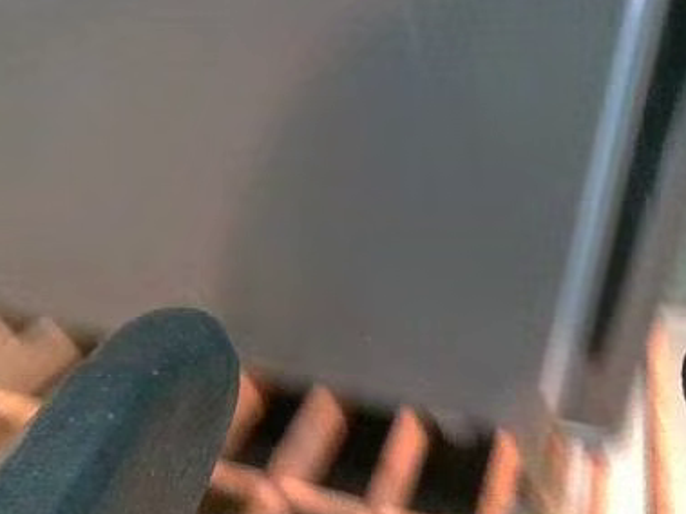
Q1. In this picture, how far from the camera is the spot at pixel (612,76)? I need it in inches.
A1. From where the picture was taken, the spot at pixel (612,76) is about 9.4 inches away.

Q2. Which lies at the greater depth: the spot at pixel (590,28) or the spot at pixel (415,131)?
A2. Of the spot at pixel (590,28) and the spot at pixel (415,131), the more remote from the camera is the spot at pixel (415,131).

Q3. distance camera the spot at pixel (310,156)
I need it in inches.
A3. The scene depth at the spot at pixel (310,156) is 11.4 inches.

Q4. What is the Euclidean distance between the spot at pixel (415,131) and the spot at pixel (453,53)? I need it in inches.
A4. The spot at pixel (415,131) and the spot at pixel (453,53) sit about 1.2 inches from each other.

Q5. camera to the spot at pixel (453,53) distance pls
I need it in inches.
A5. The camera sees the spot at pixel (453,53) at a depth of 9.9 inches.

